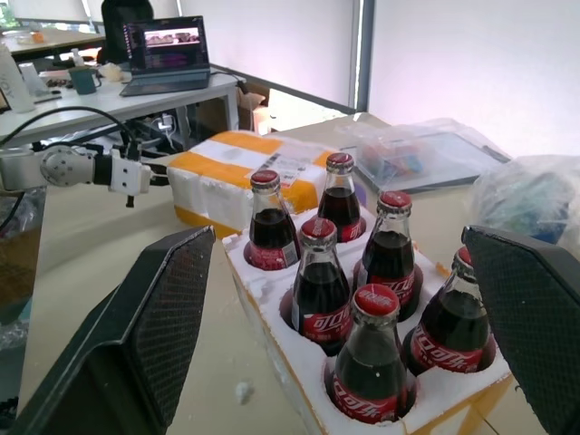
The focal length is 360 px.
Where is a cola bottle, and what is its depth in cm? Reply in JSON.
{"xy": [339, 206], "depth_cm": 38.3}
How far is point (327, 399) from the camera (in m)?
0.25
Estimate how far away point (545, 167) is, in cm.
55.1
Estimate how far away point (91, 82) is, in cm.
142.5
